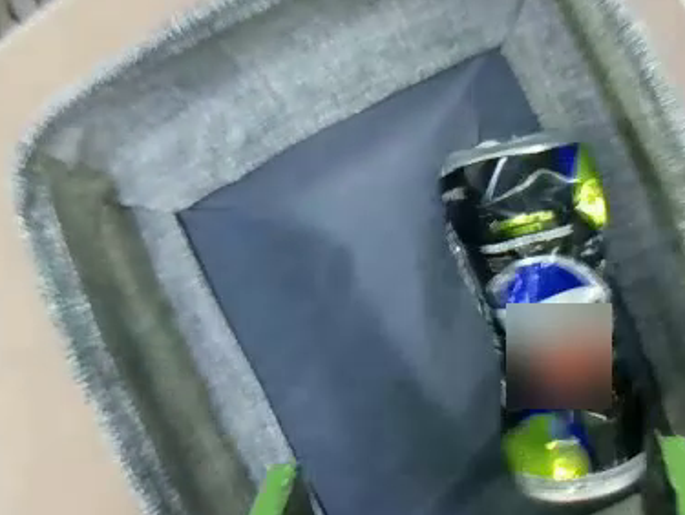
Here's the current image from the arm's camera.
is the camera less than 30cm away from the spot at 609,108 Yes
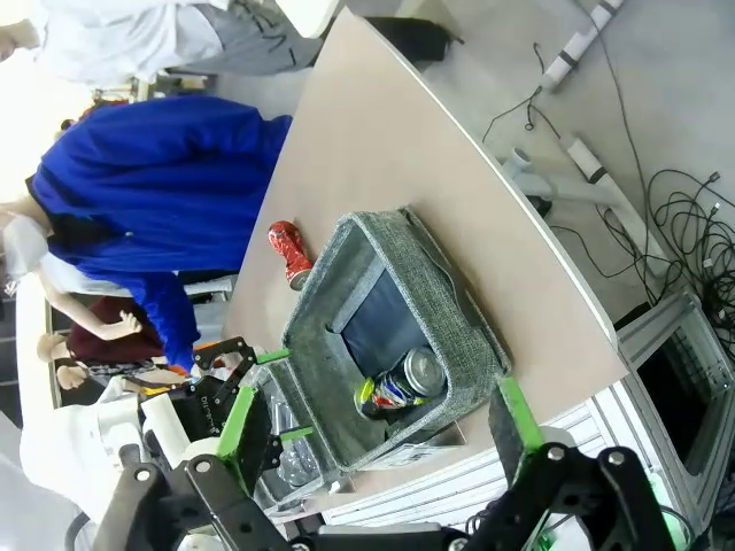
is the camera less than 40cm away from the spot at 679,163 No
